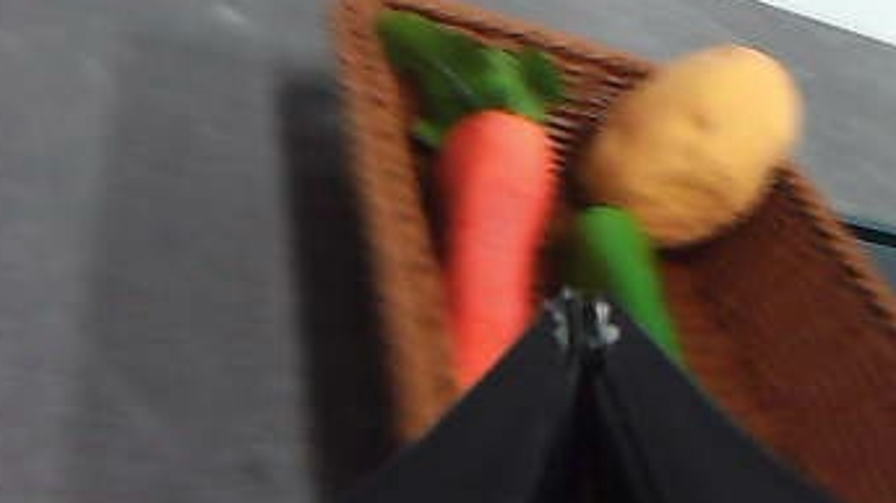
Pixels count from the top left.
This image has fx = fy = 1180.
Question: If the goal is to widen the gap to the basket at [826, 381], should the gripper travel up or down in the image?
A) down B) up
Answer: B

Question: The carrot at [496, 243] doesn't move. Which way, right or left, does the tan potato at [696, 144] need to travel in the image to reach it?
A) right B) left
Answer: B

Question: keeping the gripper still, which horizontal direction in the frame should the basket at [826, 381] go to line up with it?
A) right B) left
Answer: B

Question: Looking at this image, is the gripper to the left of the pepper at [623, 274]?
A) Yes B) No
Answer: A

